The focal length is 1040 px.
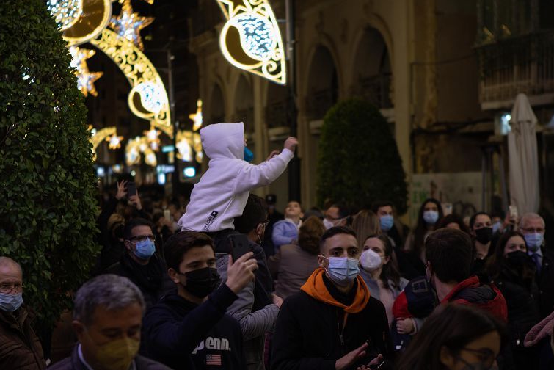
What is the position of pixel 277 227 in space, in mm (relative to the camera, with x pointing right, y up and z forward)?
(9, -539, 12998)

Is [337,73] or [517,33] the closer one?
[517,33]

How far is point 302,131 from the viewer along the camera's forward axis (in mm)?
35242

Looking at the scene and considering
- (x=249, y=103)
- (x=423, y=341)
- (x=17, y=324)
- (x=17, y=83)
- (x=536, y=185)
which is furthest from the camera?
(x=249, y=103)

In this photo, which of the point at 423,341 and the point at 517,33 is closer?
the point at 423,341

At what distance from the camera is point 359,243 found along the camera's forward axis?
399 inches

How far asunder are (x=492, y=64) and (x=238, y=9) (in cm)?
1036

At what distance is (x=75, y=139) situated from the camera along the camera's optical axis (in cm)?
745

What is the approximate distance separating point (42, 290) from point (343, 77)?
24982 millimetres

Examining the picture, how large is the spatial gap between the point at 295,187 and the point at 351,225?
30.0 feet

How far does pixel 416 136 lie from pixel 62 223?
21.0 m

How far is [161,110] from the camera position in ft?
79.0

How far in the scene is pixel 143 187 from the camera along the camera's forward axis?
4550 cm

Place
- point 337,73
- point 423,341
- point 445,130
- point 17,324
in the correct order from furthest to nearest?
point 337,73
point 445,130
point 17,324
point 423,341

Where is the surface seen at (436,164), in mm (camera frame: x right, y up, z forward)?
(4232, 536, 27660)

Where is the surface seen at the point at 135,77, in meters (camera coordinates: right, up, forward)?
(-3.18, 2.41, 23.21)

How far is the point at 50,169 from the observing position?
724 cm

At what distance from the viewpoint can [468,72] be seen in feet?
91.8

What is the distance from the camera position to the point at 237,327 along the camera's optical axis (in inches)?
202

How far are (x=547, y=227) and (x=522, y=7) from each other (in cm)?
836

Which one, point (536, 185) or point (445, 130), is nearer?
point (536, 185)

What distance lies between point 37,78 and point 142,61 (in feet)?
52.9

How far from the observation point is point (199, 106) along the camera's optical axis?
39545mm
